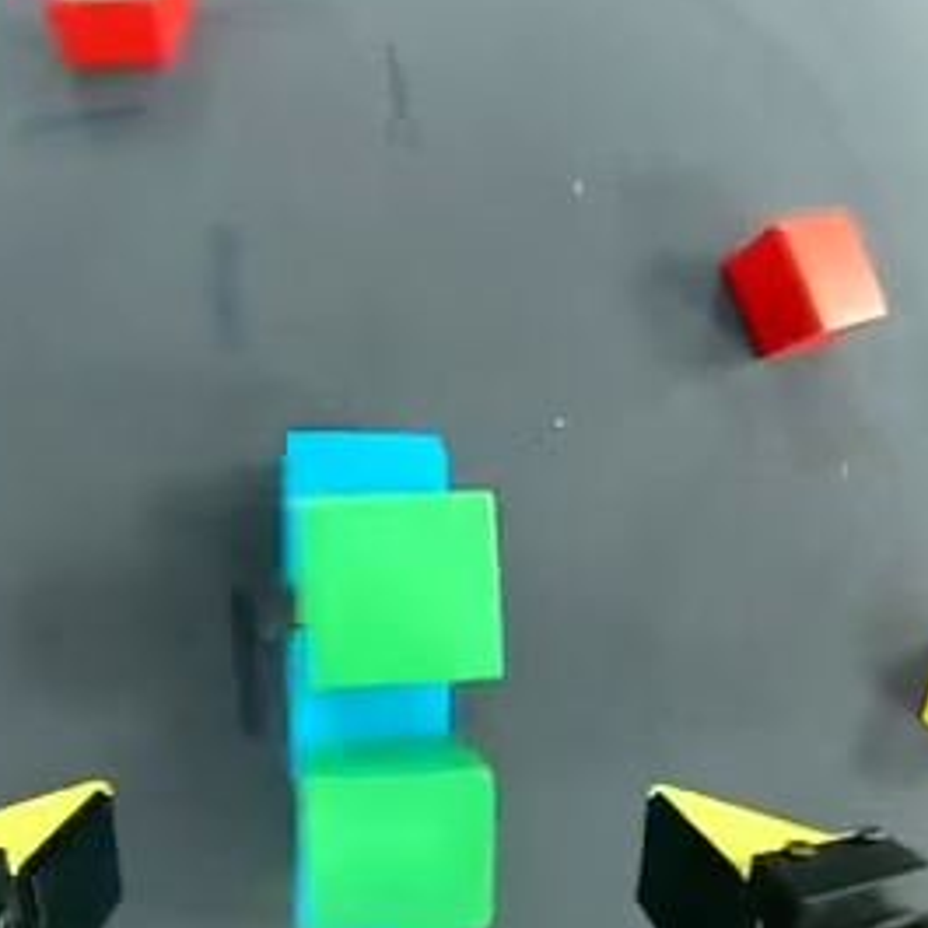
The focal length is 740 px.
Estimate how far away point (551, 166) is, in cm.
18.1
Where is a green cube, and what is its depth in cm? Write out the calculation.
Position in the image: (393, 565)
Opposite edges: (298, 594), (497, 583)
Size in pixels = sqrt((497 - 298)^2 + (594 - 583)^2) = 199 px
True size: about 3.0 cm
Depth = focal length * true size / size in pixels = 740 * 3.0 / 199 = 11.2 cm
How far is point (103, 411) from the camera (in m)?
0.166
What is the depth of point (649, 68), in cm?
18.8
